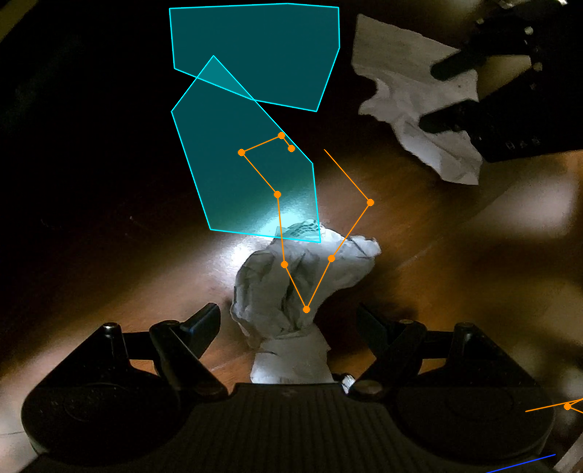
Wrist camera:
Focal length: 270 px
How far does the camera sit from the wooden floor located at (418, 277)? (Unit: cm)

The wooden floor located at (418, 277) sits about 18.5 cm away.

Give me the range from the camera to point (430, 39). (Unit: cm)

The camera is 18.2 cm from point (430, 39).

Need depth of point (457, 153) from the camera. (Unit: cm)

Looks like 17.5 cm.

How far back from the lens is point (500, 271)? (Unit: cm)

18.9 cm, roughly.

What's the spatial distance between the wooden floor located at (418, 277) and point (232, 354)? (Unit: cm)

Around 14.6 cm.

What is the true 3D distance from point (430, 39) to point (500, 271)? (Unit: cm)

roughly 22.9 cm

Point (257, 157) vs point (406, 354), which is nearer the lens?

That's point (406, 354).

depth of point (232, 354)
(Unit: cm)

Somewhere near 17.9 cm.

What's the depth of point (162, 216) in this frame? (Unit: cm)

17.9 cm.

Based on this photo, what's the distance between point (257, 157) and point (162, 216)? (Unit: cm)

Around 7.9 cm.

